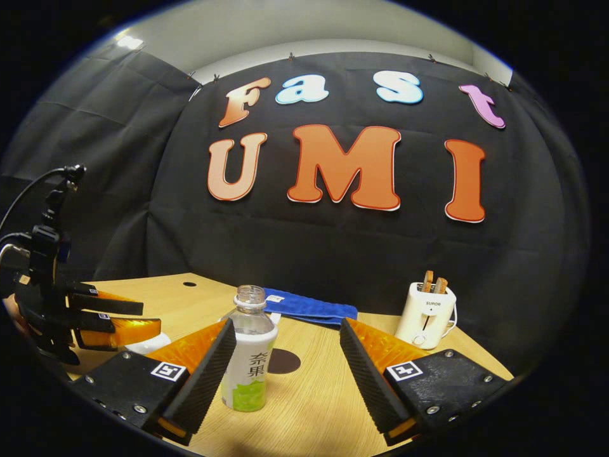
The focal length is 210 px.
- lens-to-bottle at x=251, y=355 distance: 15 cm
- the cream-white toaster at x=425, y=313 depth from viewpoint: 34 cm
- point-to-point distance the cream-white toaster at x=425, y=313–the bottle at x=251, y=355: 37 cm
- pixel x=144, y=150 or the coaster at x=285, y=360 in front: the coaster at x=285, y=360
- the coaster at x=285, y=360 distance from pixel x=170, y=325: 28 cm
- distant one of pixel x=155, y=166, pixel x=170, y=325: pixel x=155, y=166
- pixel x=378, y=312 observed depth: 58 cm
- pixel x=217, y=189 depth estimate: 80 cm
